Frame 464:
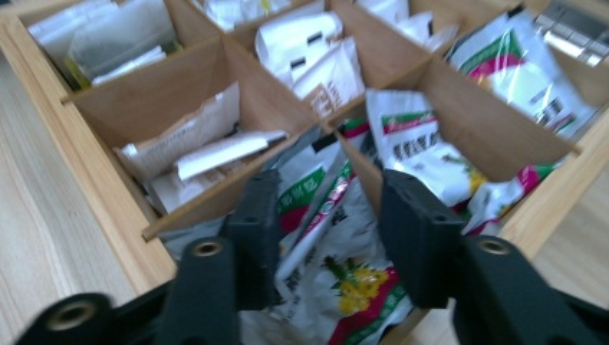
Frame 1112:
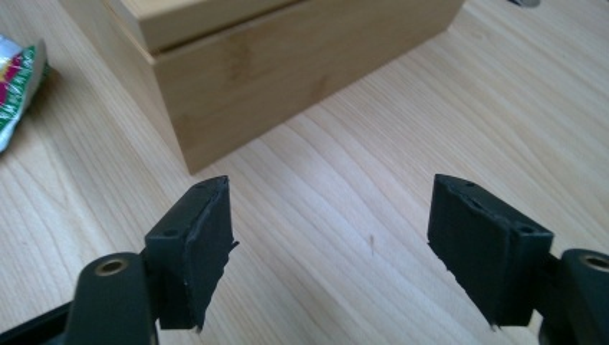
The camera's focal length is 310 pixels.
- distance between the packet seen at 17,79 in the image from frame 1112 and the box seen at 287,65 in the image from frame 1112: 0.132 meters
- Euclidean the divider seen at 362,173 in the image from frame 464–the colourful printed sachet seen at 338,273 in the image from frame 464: 0.035 meters
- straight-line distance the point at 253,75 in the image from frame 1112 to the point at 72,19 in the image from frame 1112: 0.147 meters
